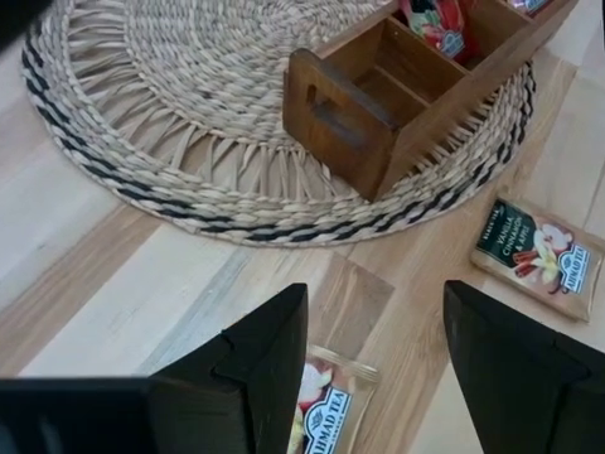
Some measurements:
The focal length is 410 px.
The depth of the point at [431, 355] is 21 cm.
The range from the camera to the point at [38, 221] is 23 cm.
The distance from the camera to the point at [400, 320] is 22 cm.
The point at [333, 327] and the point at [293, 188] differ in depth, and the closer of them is the point at [333, 327].
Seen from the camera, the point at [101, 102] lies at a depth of 27 cm.
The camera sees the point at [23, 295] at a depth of 22 cm.
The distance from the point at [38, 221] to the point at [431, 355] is 22 cm.
